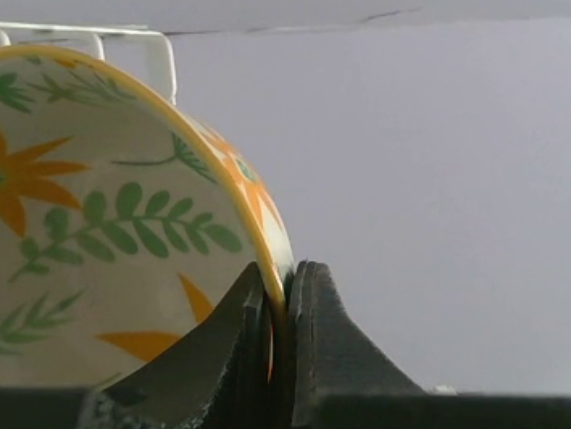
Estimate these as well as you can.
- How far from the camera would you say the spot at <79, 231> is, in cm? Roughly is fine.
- 19 cm
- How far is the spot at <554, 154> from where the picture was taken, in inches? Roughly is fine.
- 26 in
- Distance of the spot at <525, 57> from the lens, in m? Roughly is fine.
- 0.68 m
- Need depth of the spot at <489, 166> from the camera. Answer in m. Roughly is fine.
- 0.67 m
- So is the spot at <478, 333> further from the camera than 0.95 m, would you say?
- nope
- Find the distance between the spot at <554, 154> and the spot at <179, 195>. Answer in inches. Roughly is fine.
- 23 in
